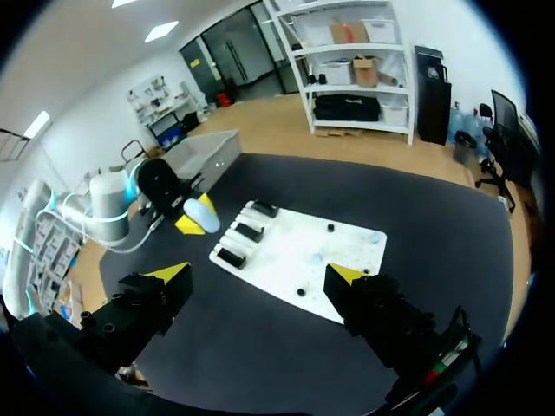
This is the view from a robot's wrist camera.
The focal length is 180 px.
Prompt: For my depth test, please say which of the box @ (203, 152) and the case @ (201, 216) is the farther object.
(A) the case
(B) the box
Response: B

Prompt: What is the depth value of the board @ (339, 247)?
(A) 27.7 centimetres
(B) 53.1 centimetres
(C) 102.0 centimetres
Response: A

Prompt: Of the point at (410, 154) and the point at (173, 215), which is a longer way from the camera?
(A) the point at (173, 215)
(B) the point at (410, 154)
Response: B

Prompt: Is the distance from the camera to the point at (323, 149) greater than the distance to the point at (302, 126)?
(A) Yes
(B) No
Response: B

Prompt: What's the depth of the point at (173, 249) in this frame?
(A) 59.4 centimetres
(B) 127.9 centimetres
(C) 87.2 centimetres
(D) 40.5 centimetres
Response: D

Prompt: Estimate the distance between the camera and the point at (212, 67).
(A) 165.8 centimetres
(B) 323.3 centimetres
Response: B

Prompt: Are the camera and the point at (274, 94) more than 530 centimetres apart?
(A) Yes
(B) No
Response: B

